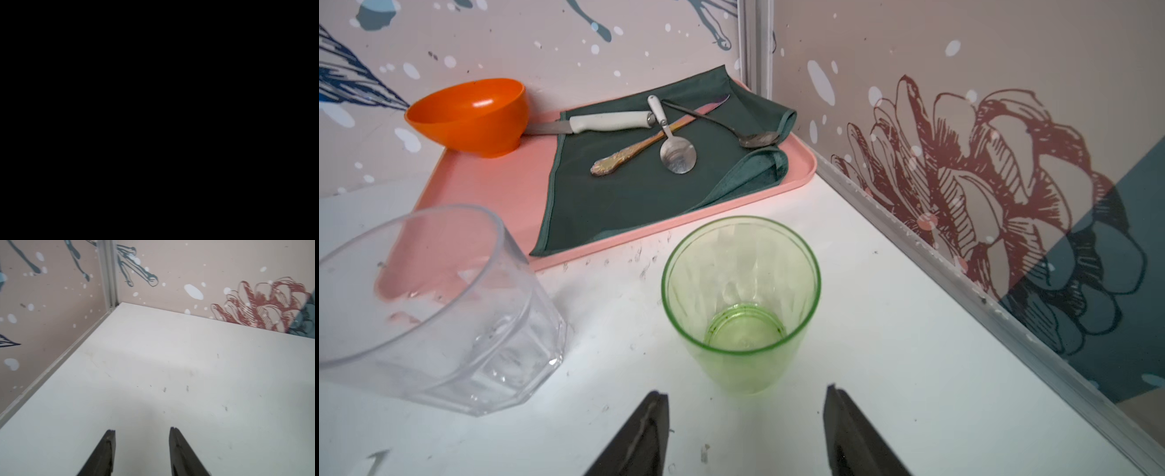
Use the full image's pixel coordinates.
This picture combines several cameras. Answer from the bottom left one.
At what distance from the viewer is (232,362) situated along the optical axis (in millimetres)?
306

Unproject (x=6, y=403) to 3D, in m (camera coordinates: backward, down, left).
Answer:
(-0.225, 0.079, 0.279)

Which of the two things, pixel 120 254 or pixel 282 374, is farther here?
pixel 120 254

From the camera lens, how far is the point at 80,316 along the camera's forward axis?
0.36 meters

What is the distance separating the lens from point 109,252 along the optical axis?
0.39 metres

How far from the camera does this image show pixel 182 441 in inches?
3.25

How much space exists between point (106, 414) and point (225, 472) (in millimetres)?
166

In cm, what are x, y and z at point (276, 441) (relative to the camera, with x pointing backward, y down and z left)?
(-20.8, 10.7, -16.0)

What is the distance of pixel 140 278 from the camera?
439 millimetres

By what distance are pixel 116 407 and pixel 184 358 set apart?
165mm

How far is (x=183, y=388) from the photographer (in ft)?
0.81

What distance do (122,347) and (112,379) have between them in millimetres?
85

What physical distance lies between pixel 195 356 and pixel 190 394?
0.09 meters

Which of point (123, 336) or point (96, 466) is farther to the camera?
point (123, 336)

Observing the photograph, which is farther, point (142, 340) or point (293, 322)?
point (293, 322)

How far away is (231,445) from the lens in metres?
0.20

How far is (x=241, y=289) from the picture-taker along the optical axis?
0.41 m
